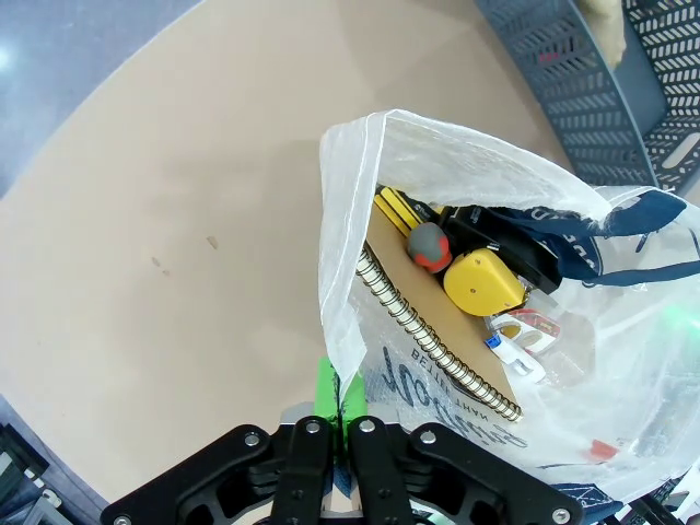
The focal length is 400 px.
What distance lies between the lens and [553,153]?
14.07 inches

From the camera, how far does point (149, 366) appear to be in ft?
1.19

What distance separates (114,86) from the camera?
11.59 inches

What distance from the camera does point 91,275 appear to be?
33.3 cm

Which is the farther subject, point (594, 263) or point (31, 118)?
point (31, 118)

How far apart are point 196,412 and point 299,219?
0.23 m

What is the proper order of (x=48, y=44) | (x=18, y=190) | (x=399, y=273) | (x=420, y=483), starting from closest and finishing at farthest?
(x=420, y=483)
(x=399, y=273)
(x=18, y=190)
(x=48, y=44)

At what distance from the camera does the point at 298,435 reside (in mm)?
100

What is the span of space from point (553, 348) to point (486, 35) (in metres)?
0.30

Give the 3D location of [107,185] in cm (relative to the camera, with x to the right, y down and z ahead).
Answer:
(-22.5, -7.7, 31.6)

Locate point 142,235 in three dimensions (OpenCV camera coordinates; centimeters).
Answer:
(-19.1, -3.0, 33.2)

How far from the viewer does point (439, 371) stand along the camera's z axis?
0.761 feet

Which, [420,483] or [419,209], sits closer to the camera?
[420,483]

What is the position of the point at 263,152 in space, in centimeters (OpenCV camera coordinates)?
(-7.5, -10.0, 32.9)

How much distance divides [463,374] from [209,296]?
23.6cm

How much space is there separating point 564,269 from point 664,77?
330mm

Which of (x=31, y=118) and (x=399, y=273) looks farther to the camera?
(x=31, y=118)

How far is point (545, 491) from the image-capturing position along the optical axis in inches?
2.93

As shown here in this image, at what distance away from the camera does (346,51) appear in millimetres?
314

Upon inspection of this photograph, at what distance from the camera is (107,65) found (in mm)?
1037

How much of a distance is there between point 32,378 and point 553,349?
1.833 ft

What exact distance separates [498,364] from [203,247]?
0.900ft

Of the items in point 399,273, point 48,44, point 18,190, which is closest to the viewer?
point 399,273
